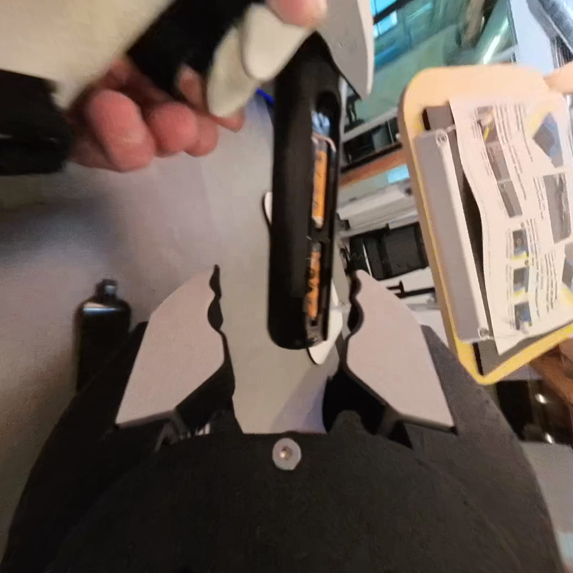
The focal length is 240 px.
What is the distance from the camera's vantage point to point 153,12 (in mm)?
72

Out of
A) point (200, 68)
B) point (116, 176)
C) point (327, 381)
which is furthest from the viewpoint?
point (327, 381)

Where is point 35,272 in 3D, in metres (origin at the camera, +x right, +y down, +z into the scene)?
(-0.101, -0.006, 0.097)

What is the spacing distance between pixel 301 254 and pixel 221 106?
72 mm

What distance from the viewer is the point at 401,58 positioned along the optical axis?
4.197 meters

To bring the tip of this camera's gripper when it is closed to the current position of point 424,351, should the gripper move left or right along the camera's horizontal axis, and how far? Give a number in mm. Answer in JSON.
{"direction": "right", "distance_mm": 45}

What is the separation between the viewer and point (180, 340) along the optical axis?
0.080m

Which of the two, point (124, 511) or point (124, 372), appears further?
point (124, 372)

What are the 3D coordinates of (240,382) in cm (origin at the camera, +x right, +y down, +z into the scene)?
(-3.5, 7.3, 18.3)

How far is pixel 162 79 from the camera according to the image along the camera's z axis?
9.2 cm

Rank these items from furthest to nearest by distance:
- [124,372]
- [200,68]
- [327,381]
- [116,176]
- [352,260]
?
[352,260] → [327,381] → [116,176] → [200,68] → [124,372]

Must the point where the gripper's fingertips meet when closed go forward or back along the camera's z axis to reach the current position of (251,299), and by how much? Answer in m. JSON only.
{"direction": "forward", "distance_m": 0.074}

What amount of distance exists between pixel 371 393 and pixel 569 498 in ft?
23.789

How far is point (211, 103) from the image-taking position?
10.1cm

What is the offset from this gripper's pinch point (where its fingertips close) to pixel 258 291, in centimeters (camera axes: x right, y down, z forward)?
(-2.7, 1.4, 8.5)

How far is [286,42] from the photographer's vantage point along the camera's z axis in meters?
0.081

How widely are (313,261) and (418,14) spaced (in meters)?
6.279

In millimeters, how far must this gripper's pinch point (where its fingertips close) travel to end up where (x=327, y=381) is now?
233

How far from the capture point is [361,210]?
3.732 meters

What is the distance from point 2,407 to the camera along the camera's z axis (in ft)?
0.269

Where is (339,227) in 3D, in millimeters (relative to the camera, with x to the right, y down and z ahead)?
(906, -998, 4090)

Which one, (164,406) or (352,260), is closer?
(164,406)

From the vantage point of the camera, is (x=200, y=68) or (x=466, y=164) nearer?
(x=200, y=68)

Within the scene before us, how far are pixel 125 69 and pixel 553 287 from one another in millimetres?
432

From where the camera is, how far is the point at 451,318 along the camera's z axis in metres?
0.251

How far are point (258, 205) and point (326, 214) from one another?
174 millimetres

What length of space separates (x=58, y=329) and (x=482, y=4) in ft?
18.831
